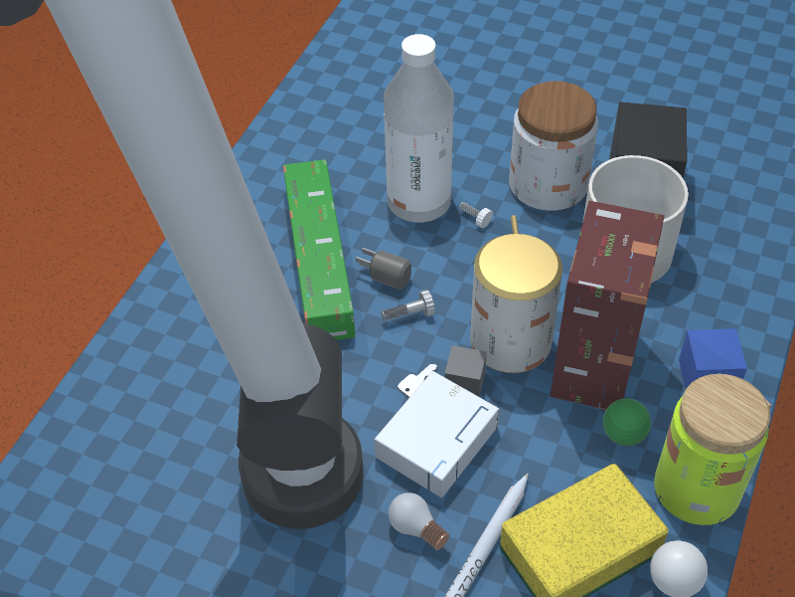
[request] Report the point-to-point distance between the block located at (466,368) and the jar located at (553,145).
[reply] About 9.4 inches, straight-line.
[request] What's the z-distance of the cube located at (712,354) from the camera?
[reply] Close to 38.5 inches.
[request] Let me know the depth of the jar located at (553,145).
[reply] The camera is 42.4 inches from the jar located at (553,145).
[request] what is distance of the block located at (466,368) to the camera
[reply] The depth is 38.9 inches.
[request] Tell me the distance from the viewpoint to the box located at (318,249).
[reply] Looks like 42.1 inches.
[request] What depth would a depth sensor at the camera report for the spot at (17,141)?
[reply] The camera is 85.5 inches from the spot at (17,141).
